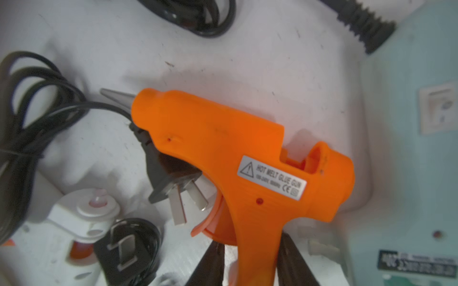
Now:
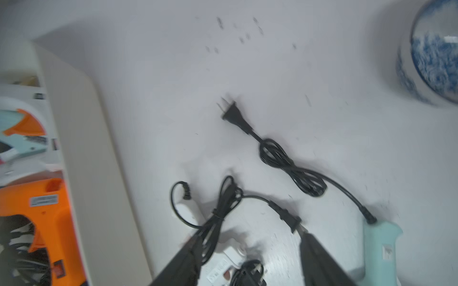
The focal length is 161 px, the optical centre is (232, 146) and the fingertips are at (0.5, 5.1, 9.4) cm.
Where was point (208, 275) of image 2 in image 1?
[42, 266]
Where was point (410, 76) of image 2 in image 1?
out of view
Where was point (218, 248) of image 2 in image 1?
[35, 214]
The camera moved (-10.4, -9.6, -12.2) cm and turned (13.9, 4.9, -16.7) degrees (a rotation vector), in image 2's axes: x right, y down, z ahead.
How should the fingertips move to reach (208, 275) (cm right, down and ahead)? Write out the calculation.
Match in image 1: (42, 266)
Lens distortion: small
Corrected for the turn = (42, 266) rotated by (-13.9, -4.9, 16.7) degrees = (-90, 272)
Shift in x = -90 − 208 = -298 px
Pixels from centre = -90 − 232 = -322 px
Depth = (focal length × move right − pixels from centre × move ahead) / shift = (161 × (-10.4) − (-322) × (-12.2)) / (-298) = (-1674.4 − 3928.4) / (-298) = -5602.8 / (-298) = 18.8 cm
Right of the camera ≈ -2.9 cm
Down from the camera ≈ 14.2 cm
Offset = (right, down, depth) − fingertips = (-2.9, 14.2, 18.8) − (0.5, 5.1, 9.4) = (-3.4, 9.1, 9.4) cm
Between the fingers? no
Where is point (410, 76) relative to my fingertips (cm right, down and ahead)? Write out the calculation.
Match in image 1: out of view, so can't triangulate
Depth ≈ 18.0 cm
Right of the camera ≈ 20.1 cm
Down from the camera ≈ -7.4 cm
Offset = (right, down, depth) − fingertips = (20.1, -7.4, 18.0) − (0.5, 5.1, 9.4) = (19.6, -12.5, 8.6) cm
Between the fingers? no
